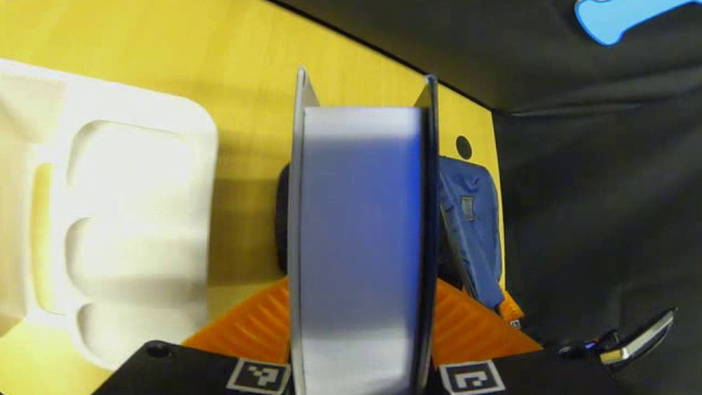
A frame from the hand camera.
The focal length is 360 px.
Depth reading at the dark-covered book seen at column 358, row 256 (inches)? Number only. 3.8
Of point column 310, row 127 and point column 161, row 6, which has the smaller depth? point column 310, row 127
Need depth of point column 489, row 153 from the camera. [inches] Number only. 32.6
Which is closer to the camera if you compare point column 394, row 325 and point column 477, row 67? point column 394, row 325
